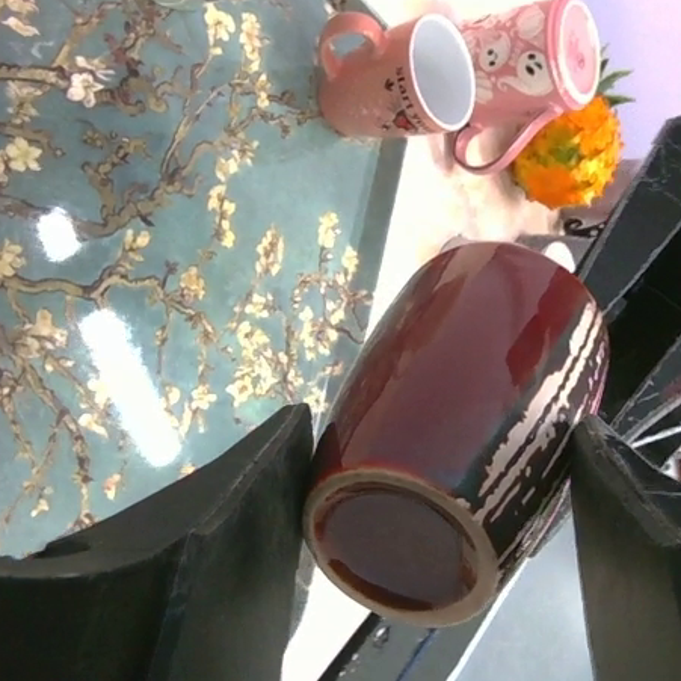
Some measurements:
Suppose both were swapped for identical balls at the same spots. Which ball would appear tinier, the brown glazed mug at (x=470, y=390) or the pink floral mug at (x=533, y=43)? the pink floral mug
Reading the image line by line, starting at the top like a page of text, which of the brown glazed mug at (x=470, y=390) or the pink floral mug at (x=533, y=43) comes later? the brown glazed mug
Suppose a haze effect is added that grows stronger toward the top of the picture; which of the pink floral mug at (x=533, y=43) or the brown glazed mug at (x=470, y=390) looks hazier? the pink floral mug
